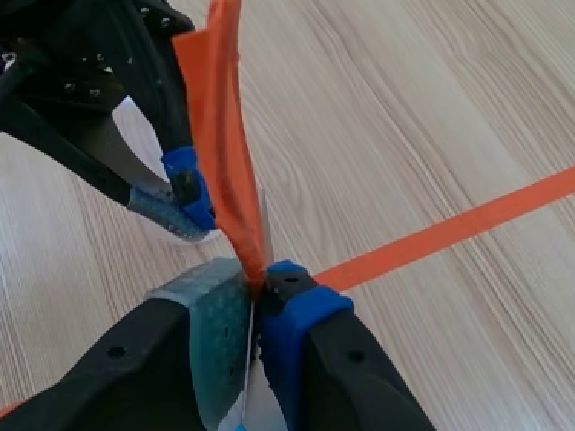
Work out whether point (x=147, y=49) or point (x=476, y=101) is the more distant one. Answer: My answer is point (x=476, y=101).
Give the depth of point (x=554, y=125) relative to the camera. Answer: Point (x=554, y=125) sits about 0.480 meters away.
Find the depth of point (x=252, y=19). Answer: 0.567 meters.
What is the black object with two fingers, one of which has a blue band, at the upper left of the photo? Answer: It appears to be a second robotic gripper.
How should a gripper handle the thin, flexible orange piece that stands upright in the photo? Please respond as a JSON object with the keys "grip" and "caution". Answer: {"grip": "Pinch it gently between two fingertips.", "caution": "Move slowly and avoid pulling hard, as it may bend, crease or tear."}
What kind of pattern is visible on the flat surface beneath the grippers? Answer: The surface has a pale, streaked wood-grain pattern.
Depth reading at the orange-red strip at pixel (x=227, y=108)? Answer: Depth: 0.108 meters.
